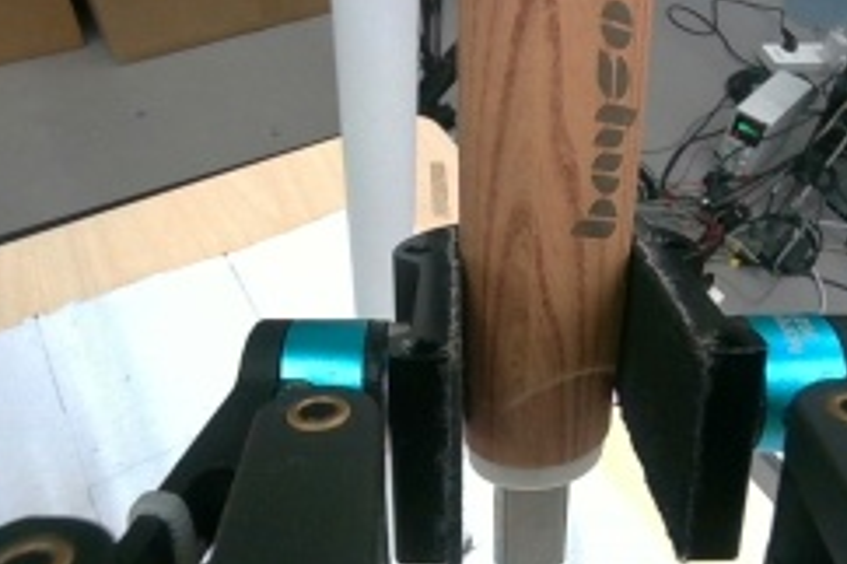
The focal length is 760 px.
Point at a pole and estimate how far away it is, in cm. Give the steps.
Location: (369, 68)
Edge pixels: (337, 80), (418, 80)
Size in pixels = 418 − 337 = 81 px
Physical size ≈ 1.9 cm
Distance from the camera = focal length × physical size ÷ size in pixels = 760 × 1.9 ÷ 81 = 17.8 cm
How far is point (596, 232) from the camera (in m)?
0.091
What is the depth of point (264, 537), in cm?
5.4
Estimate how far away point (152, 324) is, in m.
0.495
